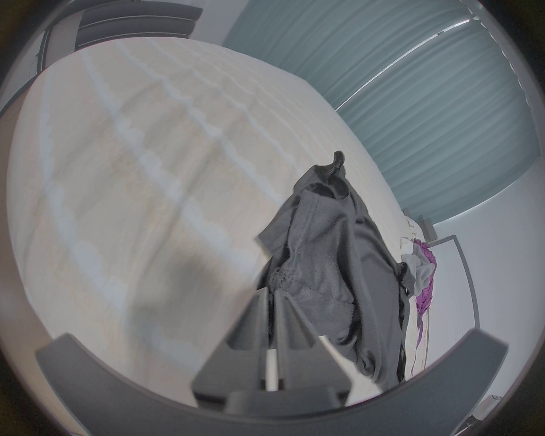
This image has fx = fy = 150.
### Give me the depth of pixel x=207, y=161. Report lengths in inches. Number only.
5

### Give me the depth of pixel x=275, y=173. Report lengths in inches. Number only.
7

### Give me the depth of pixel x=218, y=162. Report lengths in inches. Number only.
5

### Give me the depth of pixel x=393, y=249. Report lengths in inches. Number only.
15

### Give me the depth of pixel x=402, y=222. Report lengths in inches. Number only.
30

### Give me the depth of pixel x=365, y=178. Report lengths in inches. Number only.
18

